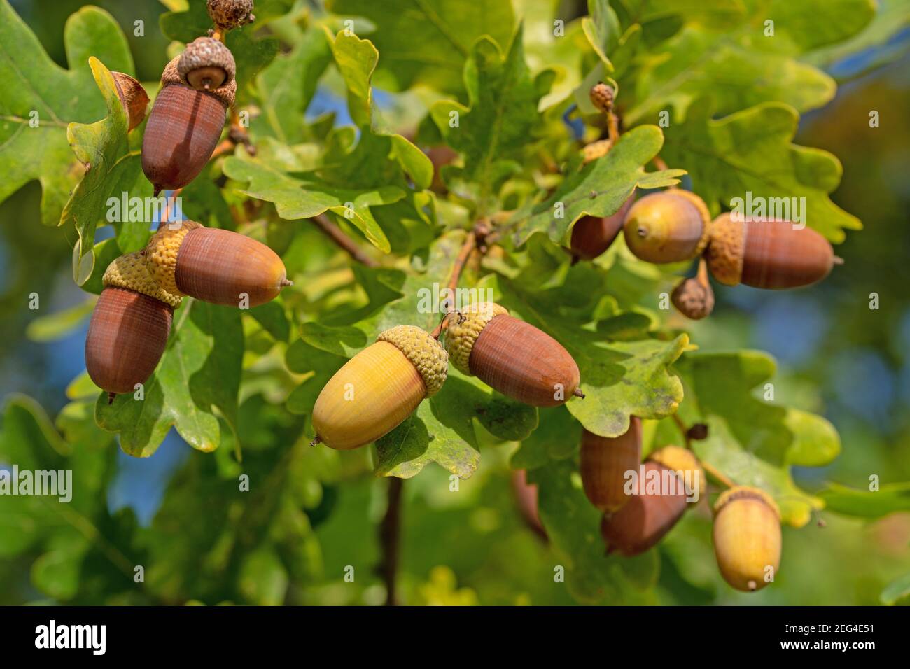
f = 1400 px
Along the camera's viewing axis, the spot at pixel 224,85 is 28.5 centimetres out.
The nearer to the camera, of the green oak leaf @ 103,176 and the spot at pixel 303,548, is the green oak leaf @ 103,176.
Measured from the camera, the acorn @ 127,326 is 28.2 centimetres away.
